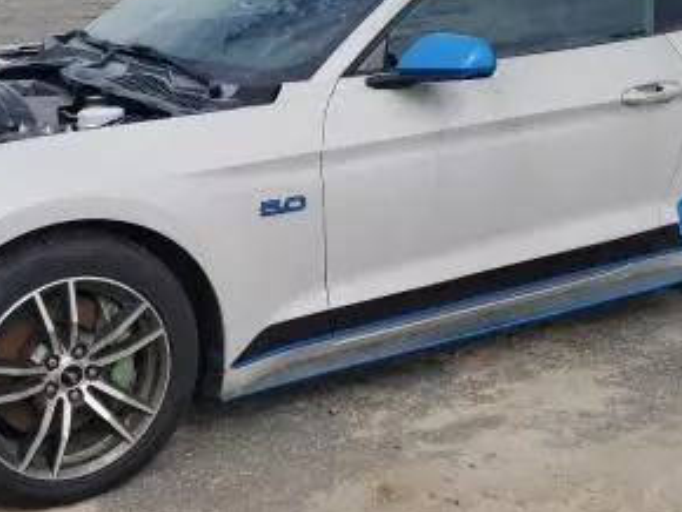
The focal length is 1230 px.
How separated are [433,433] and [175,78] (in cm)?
133

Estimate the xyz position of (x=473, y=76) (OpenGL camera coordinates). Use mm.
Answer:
(370, 505, -3460)

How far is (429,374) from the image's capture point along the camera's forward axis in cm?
417

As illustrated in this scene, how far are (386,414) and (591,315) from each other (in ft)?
4.08

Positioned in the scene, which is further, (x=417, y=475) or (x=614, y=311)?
(x=614, y=311)

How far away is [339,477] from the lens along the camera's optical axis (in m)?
3.45

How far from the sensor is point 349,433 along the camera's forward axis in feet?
12.2

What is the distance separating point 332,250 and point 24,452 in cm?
103

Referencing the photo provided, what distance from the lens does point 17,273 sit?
2989 mm

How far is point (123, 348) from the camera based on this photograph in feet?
10.6

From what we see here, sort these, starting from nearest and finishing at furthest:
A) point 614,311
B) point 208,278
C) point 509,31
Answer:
1. point 208,278
2. point 509,31
3. point 614,311

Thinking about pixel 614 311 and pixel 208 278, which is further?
pixel 614 311

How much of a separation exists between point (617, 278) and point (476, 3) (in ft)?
3.53

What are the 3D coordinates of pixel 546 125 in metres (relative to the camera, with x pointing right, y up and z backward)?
(0.64, 0.41, -3.90)

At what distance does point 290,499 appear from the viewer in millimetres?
3337

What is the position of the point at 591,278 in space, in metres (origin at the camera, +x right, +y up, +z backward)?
(0.83, -0.07, -4.16)

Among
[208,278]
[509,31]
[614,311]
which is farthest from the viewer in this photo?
[614,311]

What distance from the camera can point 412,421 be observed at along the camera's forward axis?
3812 mm

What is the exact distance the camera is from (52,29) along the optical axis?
44.2 feet

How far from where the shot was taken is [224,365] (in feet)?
11.3

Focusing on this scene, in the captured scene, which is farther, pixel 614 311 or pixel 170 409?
pixel 614 311

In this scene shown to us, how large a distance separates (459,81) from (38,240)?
132 centimetres

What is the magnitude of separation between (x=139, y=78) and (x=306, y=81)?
0.57m
